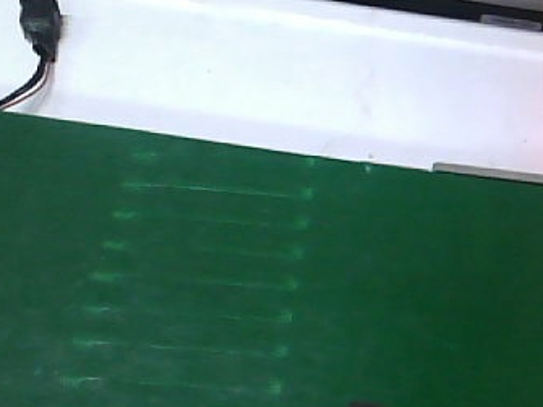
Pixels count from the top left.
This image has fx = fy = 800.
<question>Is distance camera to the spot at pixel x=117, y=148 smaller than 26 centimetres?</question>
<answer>no</answer>
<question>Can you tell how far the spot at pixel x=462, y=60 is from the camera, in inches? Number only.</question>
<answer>18.9</answer>
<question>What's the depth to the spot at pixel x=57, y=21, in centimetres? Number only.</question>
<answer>48.2</answer>
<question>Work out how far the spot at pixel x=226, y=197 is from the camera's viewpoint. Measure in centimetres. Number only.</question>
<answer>33.7</answer>
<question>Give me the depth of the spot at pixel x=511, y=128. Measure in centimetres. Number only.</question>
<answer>45.0</answer>
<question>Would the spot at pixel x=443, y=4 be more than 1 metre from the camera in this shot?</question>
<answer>no</answer>
